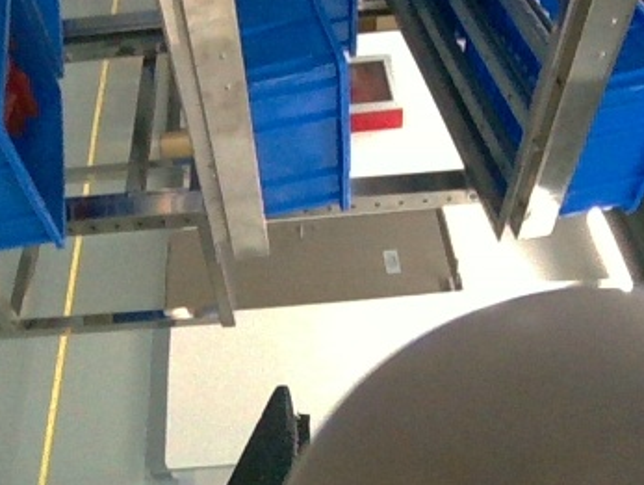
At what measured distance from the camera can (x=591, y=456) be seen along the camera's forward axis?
0.068 meters

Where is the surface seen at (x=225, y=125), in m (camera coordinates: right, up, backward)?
(-0.156, 0.189, -1.193)

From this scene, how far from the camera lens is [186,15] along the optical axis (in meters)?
0.988

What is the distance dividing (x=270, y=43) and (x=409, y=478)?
3.855ft

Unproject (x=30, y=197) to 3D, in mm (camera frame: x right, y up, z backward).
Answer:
(-567, 87, -1419)

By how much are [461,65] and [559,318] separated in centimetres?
170.2

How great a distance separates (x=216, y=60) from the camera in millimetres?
1071

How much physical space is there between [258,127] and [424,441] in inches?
47.38

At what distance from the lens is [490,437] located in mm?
72

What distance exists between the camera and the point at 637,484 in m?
0.065

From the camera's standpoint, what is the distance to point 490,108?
161.0cm

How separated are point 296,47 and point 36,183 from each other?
771 millimetres

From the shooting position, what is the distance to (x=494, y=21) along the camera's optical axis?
4.982 ft

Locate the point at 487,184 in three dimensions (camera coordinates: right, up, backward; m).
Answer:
(0.347, 0.123, -1.600)

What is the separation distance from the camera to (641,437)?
6.8 cm

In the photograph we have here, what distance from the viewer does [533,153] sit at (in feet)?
4.471
